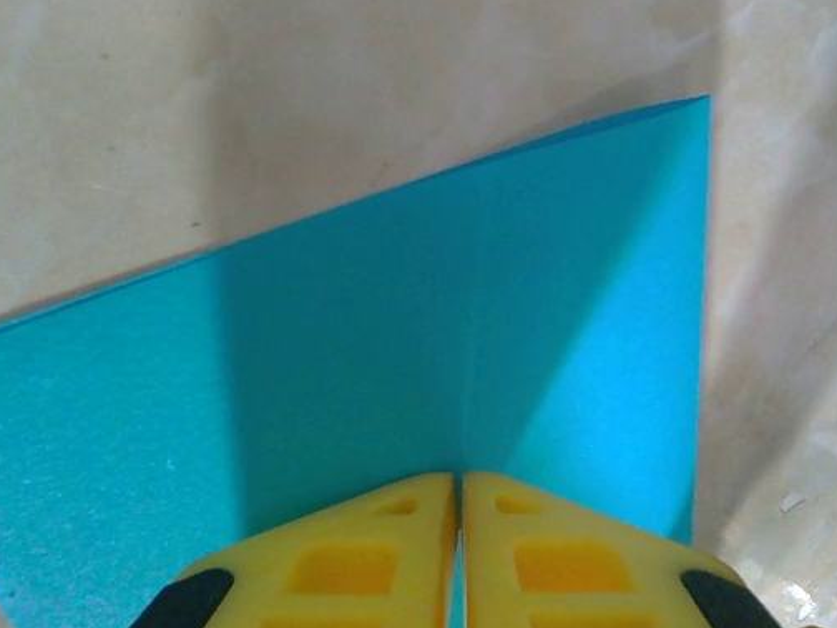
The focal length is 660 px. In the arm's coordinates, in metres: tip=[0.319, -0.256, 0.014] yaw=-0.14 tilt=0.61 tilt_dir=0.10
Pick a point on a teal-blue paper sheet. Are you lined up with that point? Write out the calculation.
Teal-blue paper sheet: at (490, 313)
Where the gripper would land if it went straight down: (452, 500)
Error right in the picture ≈ 0.006 m
Error up in the picture ≈ 0.028 m
Picture right, in the arm's axes = (cos(yaw), sin(yaw)) = (cos(-0.14), sin(-0.14)) = (0.990, -0.140)
Picture up, in the arm's axes = (-sin(yaw), cos(yaw)) = (0.140, 0.990)
Move = error right · picture right + error up · picture up = 0.006 · (0.990, -0.140) + 0.028 · (0.140, 0.990) = (0.010, 0.027) m
Target = tip + move = (0.319, -0.256) + (0.010, 0.027) = (0.329, -0.229) m
Distance to move = √(0.010² + 0.027²) = 0.029 m
Lined up (within 0.02 m)? 0.029 ≥ 0.02, so no
